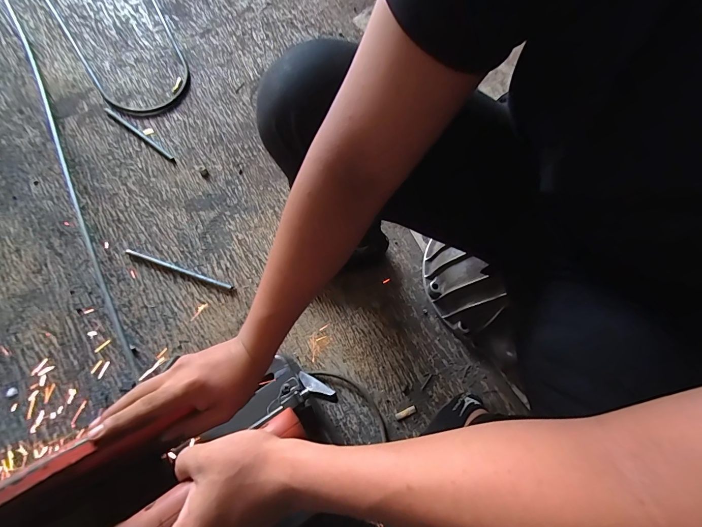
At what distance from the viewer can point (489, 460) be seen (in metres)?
0.204

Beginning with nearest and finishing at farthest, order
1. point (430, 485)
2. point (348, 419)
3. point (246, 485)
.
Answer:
point (430, 485) → point (246, 485) → point (348, 419)

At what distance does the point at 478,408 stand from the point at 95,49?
1.310 metres

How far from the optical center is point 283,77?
0.951 ft

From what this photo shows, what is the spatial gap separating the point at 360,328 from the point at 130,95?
85.7 centimetres

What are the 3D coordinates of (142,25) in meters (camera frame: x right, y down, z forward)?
(-0.612, -0.697, 0.975)

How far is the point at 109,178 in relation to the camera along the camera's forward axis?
2.623 ft

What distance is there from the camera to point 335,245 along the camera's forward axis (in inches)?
12.05

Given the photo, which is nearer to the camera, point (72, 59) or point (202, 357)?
point (202, 357)

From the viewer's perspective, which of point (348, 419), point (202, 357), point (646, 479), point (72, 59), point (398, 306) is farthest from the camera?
point (72, 59)

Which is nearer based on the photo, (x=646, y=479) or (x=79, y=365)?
(x=646, y=479)

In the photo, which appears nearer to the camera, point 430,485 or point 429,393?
point 430,485

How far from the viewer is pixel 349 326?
698mm

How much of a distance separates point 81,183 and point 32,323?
0.331 metres

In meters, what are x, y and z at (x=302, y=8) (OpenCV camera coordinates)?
(-0.147, -0.774, 1.010)

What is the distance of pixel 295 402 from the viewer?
0.522m

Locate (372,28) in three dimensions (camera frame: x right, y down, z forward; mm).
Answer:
(15, -158, 224)

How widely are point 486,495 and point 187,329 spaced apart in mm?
647

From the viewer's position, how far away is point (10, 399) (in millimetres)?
636

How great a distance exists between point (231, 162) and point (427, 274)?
549 mm

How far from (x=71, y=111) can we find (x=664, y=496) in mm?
1221

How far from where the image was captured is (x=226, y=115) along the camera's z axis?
0.867 metres

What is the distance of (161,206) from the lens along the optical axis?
778 mm
